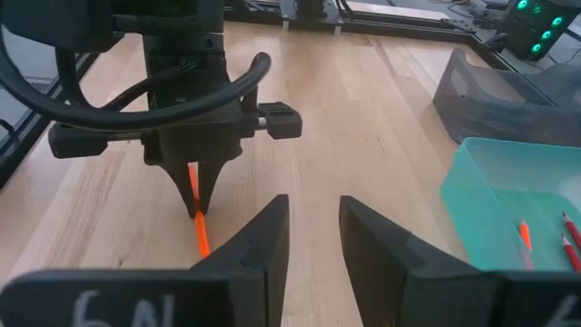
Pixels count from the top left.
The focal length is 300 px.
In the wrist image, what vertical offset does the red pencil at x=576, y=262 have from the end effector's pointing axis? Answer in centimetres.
14.1 cm down.
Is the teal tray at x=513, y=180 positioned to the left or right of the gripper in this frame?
Right.
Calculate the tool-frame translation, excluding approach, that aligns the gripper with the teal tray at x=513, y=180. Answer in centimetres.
25.4 cm right, 8.7 cm down.
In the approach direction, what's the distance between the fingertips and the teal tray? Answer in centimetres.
22.0 cm.
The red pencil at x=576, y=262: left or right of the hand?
Right.
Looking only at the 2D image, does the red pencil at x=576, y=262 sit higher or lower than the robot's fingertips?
Lower.
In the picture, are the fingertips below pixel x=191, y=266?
No.
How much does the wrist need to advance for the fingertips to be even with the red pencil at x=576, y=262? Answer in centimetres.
14.2 cm.
